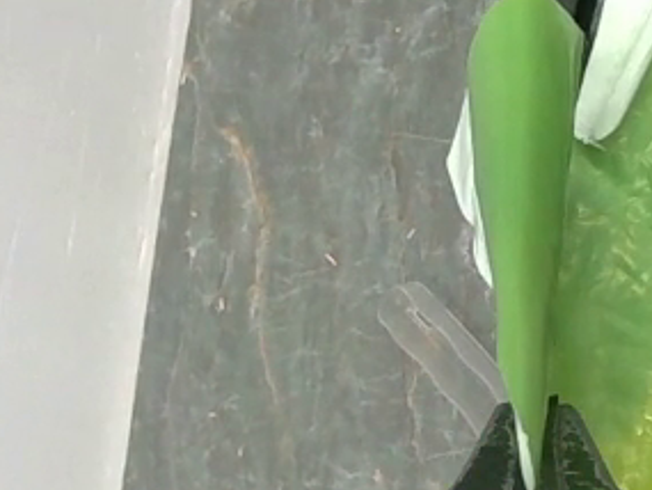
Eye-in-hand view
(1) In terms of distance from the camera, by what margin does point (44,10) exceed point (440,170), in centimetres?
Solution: 14.7 centimetres.
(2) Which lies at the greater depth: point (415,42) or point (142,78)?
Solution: Point (142,78).
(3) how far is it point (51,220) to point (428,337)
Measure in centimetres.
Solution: 28.9 centimetres.
